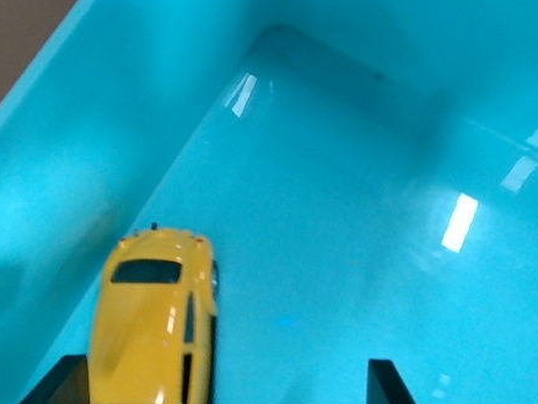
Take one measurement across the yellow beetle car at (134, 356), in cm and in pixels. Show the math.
Physical span ~ 4.7 cm
Endpoints: (90, 354), (213, 360)
Apparent span = sqrt((213 - 90)**2 + (360 - 354)**2) = 123 px
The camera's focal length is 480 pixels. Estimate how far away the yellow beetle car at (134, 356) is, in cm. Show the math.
Distance = focal length * physical span / apparent span = 480 * 4.7 / 123 = 18.3 cm
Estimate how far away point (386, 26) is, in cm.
19.3
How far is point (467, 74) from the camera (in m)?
0.191
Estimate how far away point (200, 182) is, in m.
0.218
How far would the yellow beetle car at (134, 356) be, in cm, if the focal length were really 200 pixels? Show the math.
Distance = focal length * physical span / apparent span = 200 * 4.7 / 123 = 7.6 cm
